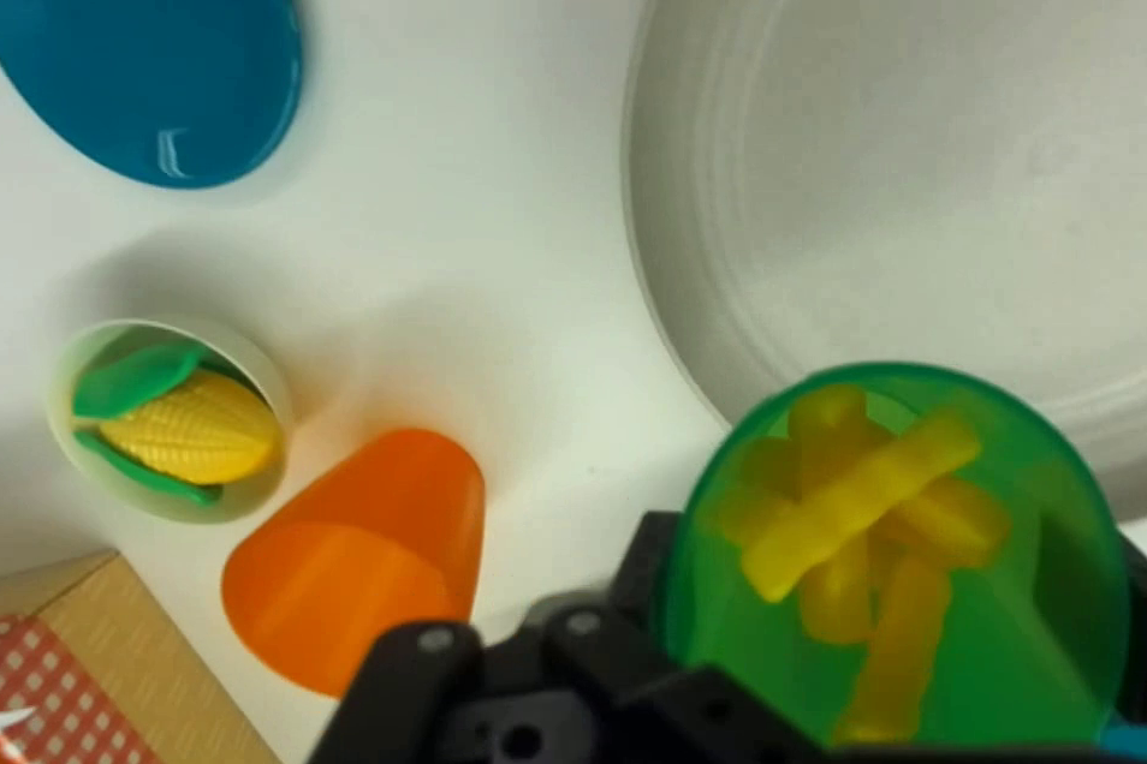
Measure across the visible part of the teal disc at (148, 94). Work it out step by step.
Physical size ≈ 8.9 cm
Edge pixels: (19, 94), (299, 94)
Size in the image = 299 - 19 = 280 px
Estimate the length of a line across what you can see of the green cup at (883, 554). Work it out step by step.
Physical size ≈ 6.9 cm
Edge pixels: (676, 551), (1122, 559)
Size in the image = √((1122 - 676)² + (559 - 551)²) = 446 px
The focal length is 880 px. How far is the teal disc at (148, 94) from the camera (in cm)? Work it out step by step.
Depth = focal length × physical size / size in the image = 880 × 8.9 / 280 = 28.0 cm
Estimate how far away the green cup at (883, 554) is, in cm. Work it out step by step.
Depth = focal length × physical size / size in the image = 880 × 6.9 / 446 = 13.6 cm
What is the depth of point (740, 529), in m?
0.155
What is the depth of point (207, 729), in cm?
39.5
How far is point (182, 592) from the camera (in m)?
0.387
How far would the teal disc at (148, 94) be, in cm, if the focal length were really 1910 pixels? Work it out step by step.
Depth = focal length × physical size / size in the image = 1910 × 8.9 / 280 = 60.7 cm
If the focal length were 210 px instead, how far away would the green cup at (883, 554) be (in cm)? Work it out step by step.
Depth = focal length × physical size / size in the image = 210 × 6.9 / 446 = 3.2 cm
